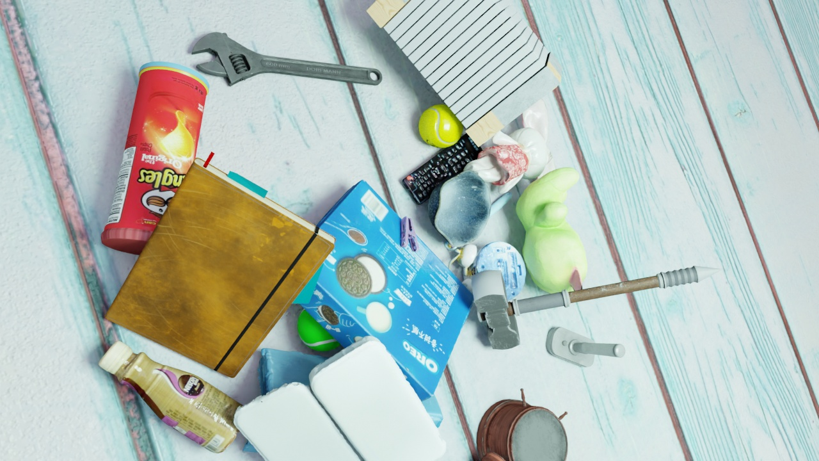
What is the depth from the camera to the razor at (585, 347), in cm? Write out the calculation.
Edges: (547, 334), (623, 356)
Physical size parallel to the image plane ≈ 12.1 cm
Size in pixels = √((623 - 547)² + (356 - 334)²) = 79 px
Focal length ≈ 590 px
Distance from the camera = focal length · physical size / size in pixels = 590 · 12.1 / 79 = 90.4 cm
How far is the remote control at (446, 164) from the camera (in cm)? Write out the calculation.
Edges: (409, 194), (475, 143)
Physical size parallel to the image plane ≈ 12.7 cm
Size in pixels = √((475 - 409)² + (194 - 143)²) = 83 px
Distance from the camera = focal length · physical size / size in pixels = 590 · 12.7 / 83 = 90.3 cm
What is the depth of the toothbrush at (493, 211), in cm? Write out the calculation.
Edges: (447, 249), (511, 193)
Physical size parallel to the image plane ≈ 13.2 cm
Size in pixels = √((511 - 447)² + (249 - 193)²) = 85 px
Distance from the camera = focal length · physical size / size in pixels = 590 · 13.2 / 85 = 91.6 cm
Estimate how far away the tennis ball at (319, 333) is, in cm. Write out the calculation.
Edges: (301, 311), (338, 347)
Physical size parallel to the image plane ≈ 6.6 cm
Size in pixels = √((338 - 301)² + (347 - 311)²) = 52 px
Distance from the camera = focal length · physical size / size in pixels = 590 · 6.6 / 52 = 74.9 cm
